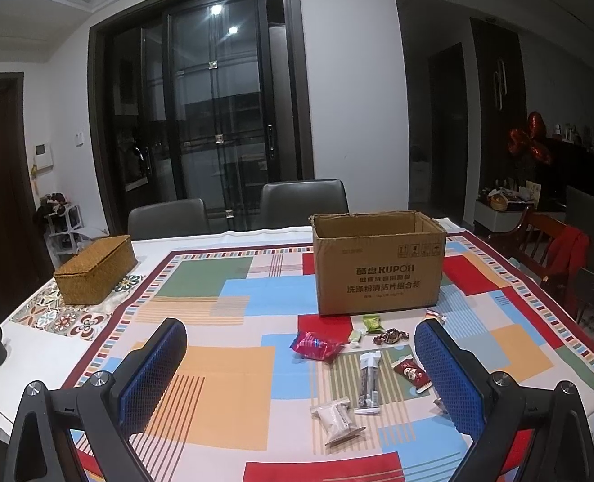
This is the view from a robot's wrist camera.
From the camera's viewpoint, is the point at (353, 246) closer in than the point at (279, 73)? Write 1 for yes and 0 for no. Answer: 1
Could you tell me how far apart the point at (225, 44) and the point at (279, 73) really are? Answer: 16.5in
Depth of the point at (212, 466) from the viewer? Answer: 9.1in
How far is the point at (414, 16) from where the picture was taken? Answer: 92.3in
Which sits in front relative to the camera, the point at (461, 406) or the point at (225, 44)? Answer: the point at (461, 406)
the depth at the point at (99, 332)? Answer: 18.2in
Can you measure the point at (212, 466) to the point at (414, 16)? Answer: 158.2in
